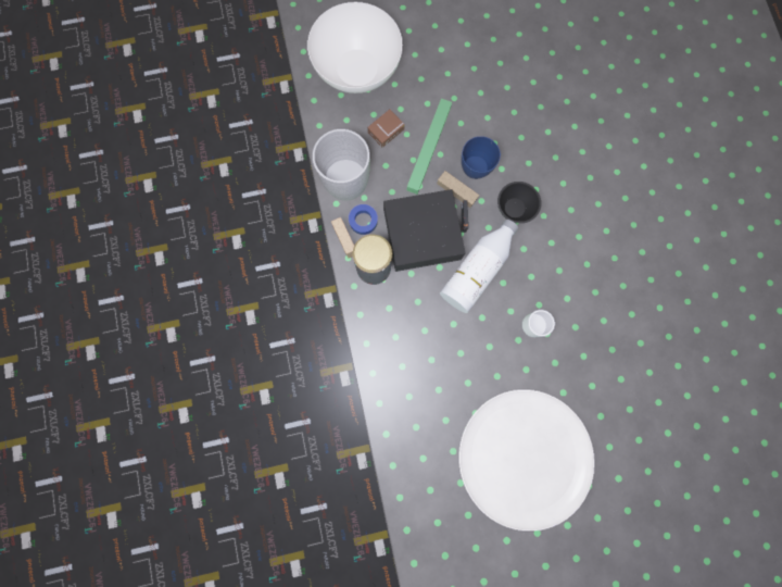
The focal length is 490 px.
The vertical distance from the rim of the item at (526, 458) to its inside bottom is 1.7 centimetres.
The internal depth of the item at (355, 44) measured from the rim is 7.1 centimetres.
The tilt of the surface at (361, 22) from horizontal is 56°.
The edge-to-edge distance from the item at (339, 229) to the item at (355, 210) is 1.2 centimetres.
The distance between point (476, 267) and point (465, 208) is 12.6 centimetres.
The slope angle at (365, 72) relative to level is 0°.
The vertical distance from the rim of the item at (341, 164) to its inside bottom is 10.5 centimetres.
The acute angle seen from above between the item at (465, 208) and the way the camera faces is 5°.
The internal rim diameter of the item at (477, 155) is 6.9 centimetres.
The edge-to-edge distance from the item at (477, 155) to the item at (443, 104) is 5.6 centimetres.
